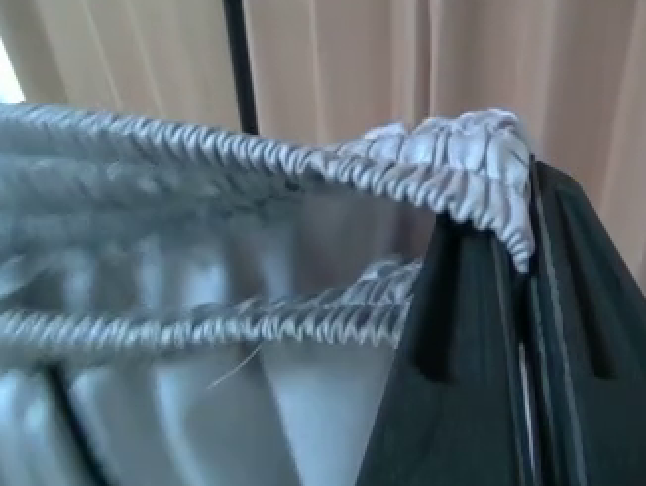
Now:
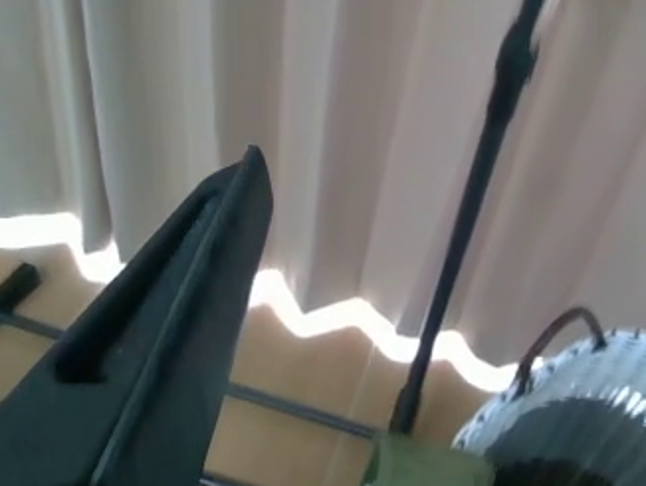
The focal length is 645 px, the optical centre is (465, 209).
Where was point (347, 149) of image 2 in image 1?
out of view
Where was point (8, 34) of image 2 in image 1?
[359, 122]
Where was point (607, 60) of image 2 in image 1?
out of view
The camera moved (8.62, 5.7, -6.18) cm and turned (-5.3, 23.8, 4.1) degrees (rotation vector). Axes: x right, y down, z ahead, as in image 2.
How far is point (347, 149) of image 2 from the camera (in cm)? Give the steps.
Same point in image 1: out of view, so can't triangulate
Estimated depth ~ 102.5 cm
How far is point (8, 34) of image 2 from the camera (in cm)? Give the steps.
Same point in image 1: (359, 122)
Lens distortion: too large to triangulate
Estimated depth ~ 100.9 cm
